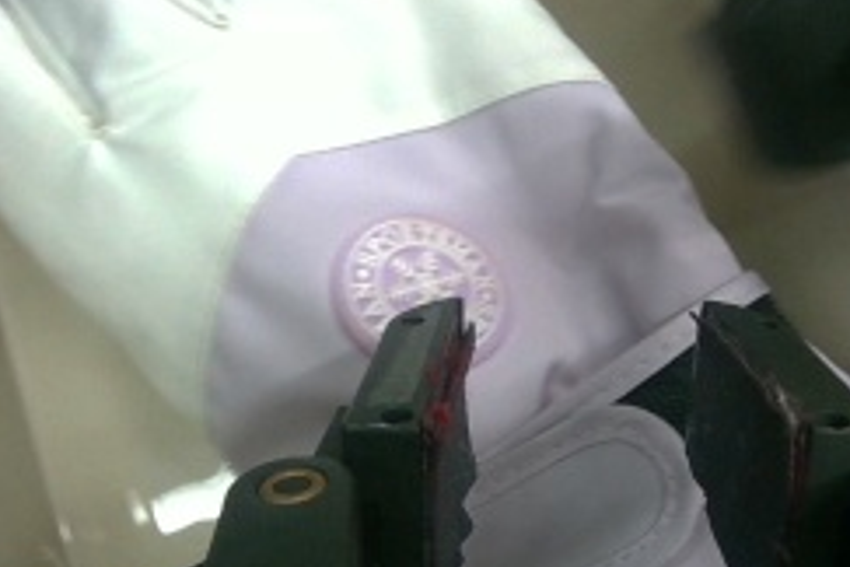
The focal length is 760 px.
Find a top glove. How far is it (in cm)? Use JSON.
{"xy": [295, 183], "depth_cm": 11.6}
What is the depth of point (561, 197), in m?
0.125
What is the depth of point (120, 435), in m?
0.191
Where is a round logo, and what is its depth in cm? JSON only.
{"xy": [425, 285], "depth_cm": 11.6}
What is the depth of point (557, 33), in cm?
12.9
